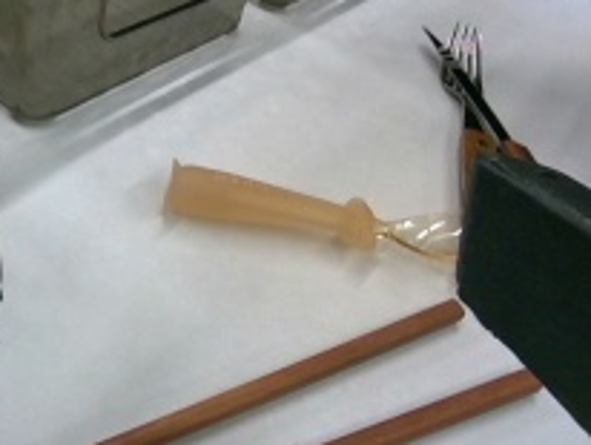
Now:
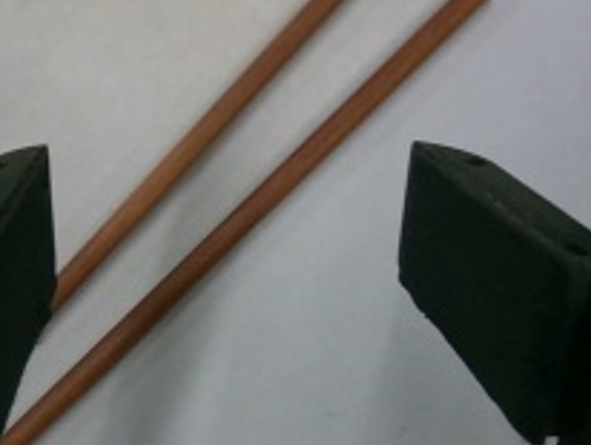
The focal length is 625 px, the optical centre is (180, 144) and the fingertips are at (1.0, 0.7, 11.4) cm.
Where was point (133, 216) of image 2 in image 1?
[184, 424]
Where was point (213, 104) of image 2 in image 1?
[280, 371]
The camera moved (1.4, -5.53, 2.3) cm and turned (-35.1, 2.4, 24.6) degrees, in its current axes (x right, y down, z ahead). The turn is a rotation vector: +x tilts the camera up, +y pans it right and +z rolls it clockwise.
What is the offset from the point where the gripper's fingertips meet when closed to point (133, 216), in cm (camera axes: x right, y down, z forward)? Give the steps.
Same point in image 1: (184, 424)
Lens distortion: small
Without the rotation = (184, 424) rotated by (35.1, -2.4, -24.6) degrees = (187, 14)
Shift in y = 14 - 216 = -202 px
Pixels from centre = 14 - 144 = -130 px
Depth = (focal length · move down - pixels from centre · move ahead) / shift = (625 · (-5.53) - (-130) · 2.3) / (-202) = (-3456.25 - (-299)) / (-202) = -3157.25 / (-202) = 15.6 cm
Right of the camera = (x - centre x) · depth / focal length = (133 - 180) · 15.6 / 625 = -1.2 cm
Down from the camera = (y - centre y) · depth / focal length = (216 - 144) · 15.6 / 625 = 1.8 cm
Offset = (right, down, depth) - fingertips = (-1.2, 1.8, 15.6) - (1.0, 0.7, 11.4) = (-2.2, 1.1, 4.2) cm
Between the fingers? no
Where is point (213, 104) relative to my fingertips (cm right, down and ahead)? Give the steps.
Same point in image 1: (280, 371)
Lens distortion: small
Without the rotation = (280, 371) rotated by (35.1, -2.4, -24.6) degrees = (254, -70)
Shift in y = -70 - 104 = -174 px
Pixels from centre = -70 - 144 = -214 px
Depth = (focal length · move down - pixels from centre · move ahead) / shift = (625 · (-5.53) - (-214) · 2.3) / (-174) = (-3456.25 - (-492.2)) / (-174) = -2964.05 / (-174) = 17.0 cm
Right of the camera = (x - centre x) · depth / focal length = (213 - 180) · 17.0 / 625 = 0.9 cm
Down from the camera = (y - centre y) · depth / focal length = (104 - 144) · 17.0 / 625 = -1.1 cm
Offset = (right, down, depth) - fingertips = (0.9, -1.1, 17.0) - (1.0, 0.7, 11.4) = (-0.1, -1.8, 5.6) cm
Between the fingers? no
